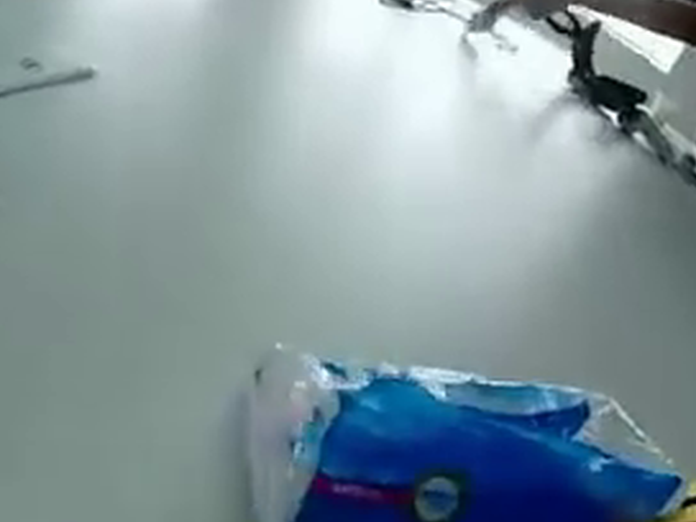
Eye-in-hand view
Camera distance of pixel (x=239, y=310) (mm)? 201
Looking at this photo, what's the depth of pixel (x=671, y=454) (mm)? 233
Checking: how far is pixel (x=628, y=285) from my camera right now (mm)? 355
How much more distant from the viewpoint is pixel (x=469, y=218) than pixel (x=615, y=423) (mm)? 167
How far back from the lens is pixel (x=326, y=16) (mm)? 633
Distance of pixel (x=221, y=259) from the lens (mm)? 220
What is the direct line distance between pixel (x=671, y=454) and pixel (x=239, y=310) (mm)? 226
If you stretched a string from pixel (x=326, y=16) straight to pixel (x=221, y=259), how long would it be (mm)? 516
